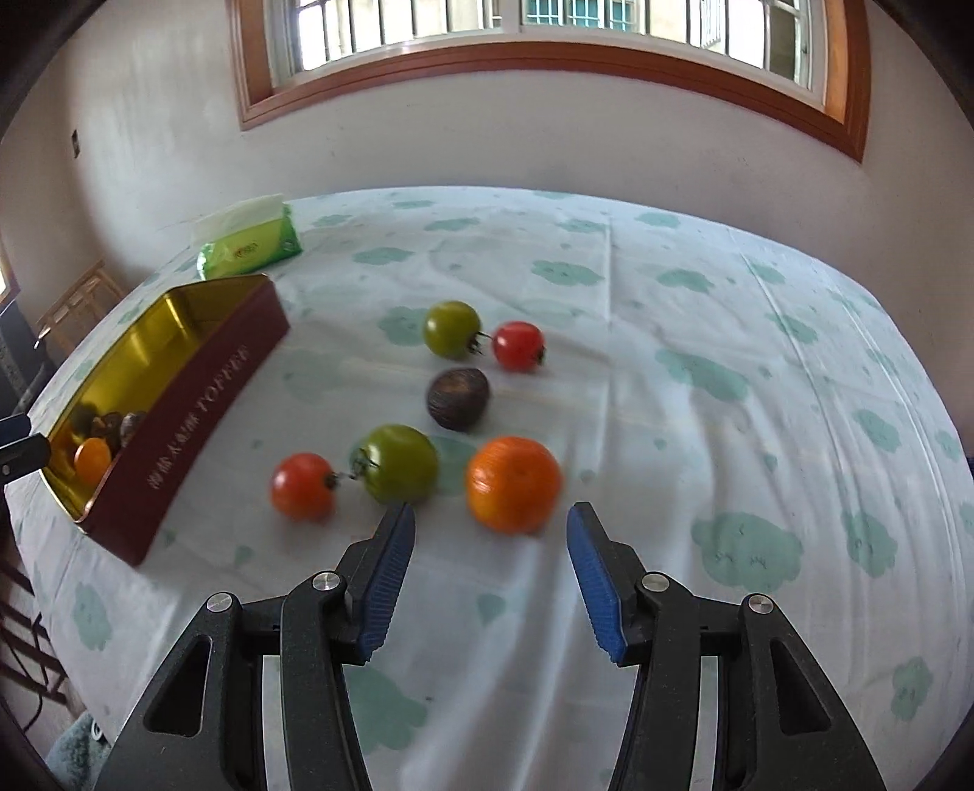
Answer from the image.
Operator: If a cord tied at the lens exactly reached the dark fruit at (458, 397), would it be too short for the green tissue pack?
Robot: yes
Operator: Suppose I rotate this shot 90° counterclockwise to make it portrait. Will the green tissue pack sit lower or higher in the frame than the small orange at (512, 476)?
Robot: lower
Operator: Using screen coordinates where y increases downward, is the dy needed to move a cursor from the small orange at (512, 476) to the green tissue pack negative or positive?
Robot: negative
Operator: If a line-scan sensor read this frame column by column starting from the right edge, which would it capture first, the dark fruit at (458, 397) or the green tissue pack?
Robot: the dark fruit
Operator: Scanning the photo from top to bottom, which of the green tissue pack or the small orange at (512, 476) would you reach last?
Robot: the small orange
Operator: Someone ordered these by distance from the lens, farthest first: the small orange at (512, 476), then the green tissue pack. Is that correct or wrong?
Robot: wrong
